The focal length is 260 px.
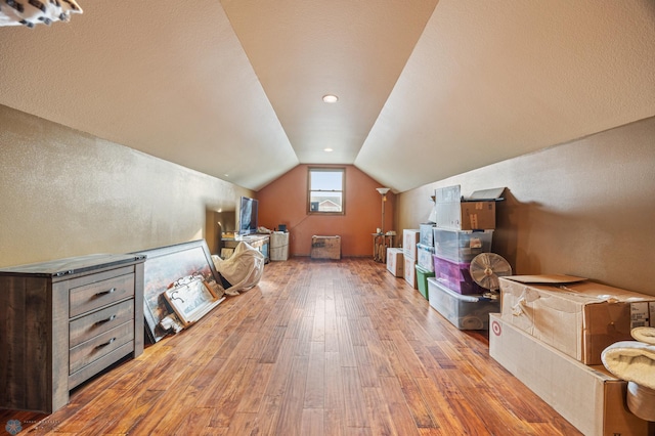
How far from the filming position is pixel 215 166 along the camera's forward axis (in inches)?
152

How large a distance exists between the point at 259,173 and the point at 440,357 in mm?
4602

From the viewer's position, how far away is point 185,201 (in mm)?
3422

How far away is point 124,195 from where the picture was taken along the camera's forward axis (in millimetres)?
2369

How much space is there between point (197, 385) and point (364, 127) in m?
3.41

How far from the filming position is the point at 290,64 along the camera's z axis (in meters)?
2.11

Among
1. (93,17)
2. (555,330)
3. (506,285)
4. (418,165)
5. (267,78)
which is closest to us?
(93,17)

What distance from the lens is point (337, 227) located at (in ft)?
22.6

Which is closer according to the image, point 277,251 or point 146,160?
point 146,160

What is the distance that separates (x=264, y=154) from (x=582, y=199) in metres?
4.04

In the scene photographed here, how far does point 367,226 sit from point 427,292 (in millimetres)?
3565

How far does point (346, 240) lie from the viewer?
686 cm

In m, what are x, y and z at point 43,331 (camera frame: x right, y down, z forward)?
(-1.48, 0.59, 1.33)

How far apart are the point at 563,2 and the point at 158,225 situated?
357cm

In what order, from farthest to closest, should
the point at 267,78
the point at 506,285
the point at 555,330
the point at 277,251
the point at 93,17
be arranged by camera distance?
the point at 277,251 > the point at 267,78 > the point at 506,285 > the point at 555,330 > the point at 93,17

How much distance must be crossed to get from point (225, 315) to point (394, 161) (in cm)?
355

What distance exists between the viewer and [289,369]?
1771 millimetres

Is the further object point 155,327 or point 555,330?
point 155,327

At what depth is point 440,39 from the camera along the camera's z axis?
167 cm

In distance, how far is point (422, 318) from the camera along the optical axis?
8.96 feet

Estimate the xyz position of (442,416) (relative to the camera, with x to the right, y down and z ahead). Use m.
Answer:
(0.62, 1.06, 1.37)

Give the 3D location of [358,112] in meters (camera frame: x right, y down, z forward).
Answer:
(0.38, -1.28, 3.10)

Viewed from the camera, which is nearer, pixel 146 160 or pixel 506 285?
pixel 506 285
